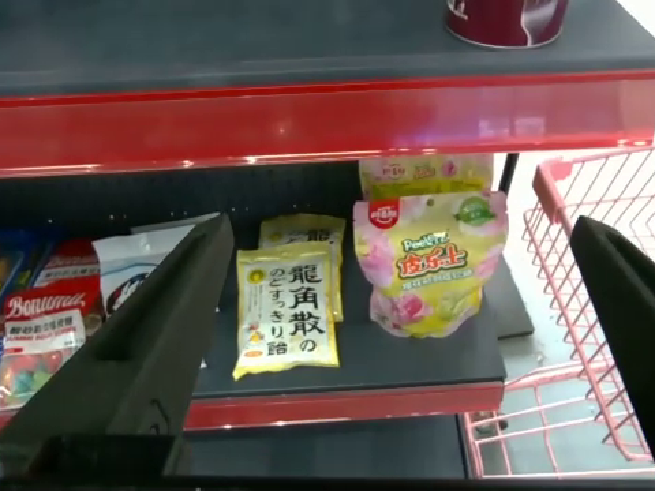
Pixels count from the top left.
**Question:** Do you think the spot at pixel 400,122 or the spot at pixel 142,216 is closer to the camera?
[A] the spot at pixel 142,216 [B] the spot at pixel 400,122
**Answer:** [B]

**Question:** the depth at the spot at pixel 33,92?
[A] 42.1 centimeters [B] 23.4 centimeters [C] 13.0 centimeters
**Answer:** [B]

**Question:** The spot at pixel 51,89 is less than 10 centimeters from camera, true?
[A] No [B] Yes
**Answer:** [A]

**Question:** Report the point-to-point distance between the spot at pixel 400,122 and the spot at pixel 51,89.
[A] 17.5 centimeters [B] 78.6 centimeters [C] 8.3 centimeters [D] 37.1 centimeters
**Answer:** [A]

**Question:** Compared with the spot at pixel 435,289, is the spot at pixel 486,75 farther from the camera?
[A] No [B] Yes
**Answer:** [A]

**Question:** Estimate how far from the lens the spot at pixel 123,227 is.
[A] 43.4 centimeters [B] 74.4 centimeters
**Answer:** [B]

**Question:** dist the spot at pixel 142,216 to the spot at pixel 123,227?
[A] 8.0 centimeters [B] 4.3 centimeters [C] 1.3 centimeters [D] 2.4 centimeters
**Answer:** [B]

